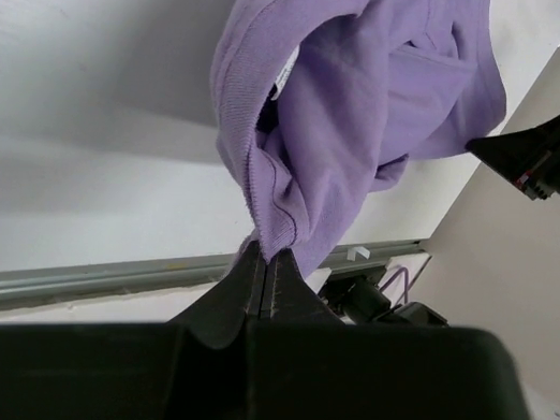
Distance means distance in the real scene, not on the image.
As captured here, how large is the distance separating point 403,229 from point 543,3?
0.368 metres

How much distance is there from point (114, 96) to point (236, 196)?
143 mm

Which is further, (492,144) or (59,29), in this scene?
(492,144)

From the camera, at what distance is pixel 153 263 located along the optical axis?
33.7 centimetres

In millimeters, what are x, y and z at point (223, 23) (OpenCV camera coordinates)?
(-34, -112, 252)

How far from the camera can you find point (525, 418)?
0.031 meters

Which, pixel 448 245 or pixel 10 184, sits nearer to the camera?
pixel 10 184

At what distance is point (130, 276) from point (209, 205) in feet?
0.270

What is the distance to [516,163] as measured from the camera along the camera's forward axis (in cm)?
46.9

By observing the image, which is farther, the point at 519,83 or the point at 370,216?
the point at 519,83

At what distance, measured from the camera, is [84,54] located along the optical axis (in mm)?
210

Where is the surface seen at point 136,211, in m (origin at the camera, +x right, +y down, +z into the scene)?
(-0.099, 0.001, 0.293)

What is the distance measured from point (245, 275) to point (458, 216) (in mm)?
793

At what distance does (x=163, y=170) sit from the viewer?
0.287 metres

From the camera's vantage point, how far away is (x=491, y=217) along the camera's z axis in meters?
0.778

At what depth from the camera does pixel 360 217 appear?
1.797ft

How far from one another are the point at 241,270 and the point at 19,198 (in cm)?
18.0

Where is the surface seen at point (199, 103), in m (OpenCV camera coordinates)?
(-0.053, -0.069, 0.275)

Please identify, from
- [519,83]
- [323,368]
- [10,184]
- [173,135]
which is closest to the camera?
[323,368]

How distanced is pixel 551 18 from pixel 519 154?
27.3 centimetres

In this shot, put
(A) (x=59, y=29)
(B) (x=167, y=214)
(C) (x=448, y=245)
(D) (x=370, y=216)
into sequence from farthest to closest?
(C) (x=448, y=245) → (D) (x=370, y=216) → (B) (x=167, y=214) → (A) (x=59, y=29)

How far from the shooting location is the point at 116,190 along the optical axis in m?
0.272

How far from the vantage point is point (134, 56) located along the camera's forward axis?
0.228 m
